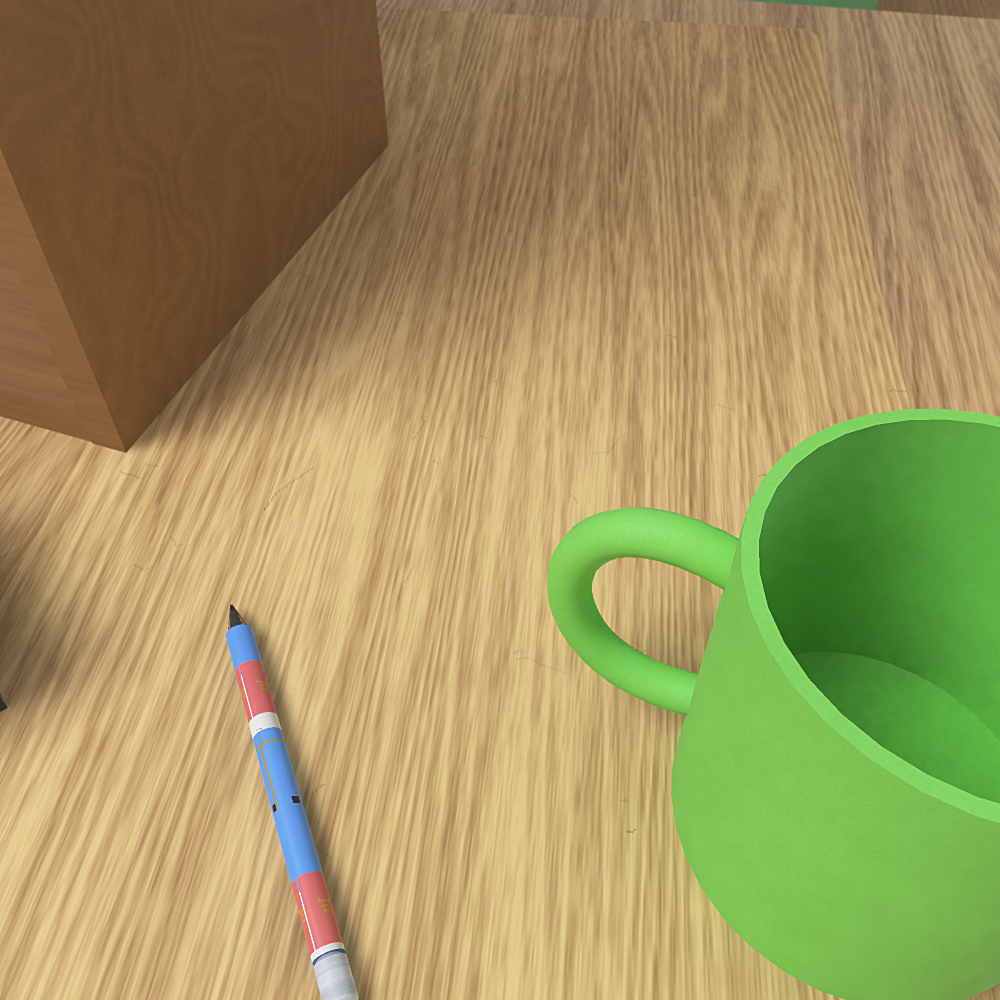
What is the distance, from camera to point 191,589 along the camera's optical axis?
266 mm

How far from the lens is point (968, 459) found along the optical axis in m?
0.193

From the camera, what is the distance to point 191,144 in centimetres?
29.3

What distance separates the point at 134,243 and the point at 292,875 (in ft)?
0.596

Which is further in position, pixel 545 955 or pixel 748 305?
pixel 748 305

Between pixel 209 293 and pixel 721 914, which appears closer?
pixel 721 914

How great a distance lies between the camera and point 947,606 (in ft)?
0.733

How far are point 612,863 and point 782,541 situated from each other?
82 mm

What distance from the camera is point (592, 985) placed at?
0.200 meters

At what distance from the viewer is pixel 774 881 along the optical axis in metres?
0.181

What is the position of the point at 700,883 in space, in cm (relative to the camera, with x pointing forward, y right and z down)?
(21.3, 4.4, 8.5)

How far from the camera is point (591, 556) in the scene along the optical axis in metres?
0.192

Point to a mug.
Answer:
[891,655]

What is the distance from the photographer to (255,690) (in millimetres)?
237

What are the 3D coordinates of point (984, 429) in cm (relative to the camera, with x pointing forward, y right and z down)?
(18.7, 9.4, -1.4)

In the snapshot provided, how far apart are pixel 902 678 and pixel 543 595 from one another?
0.094 meters

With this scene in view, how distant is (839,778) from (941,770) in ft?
0.319
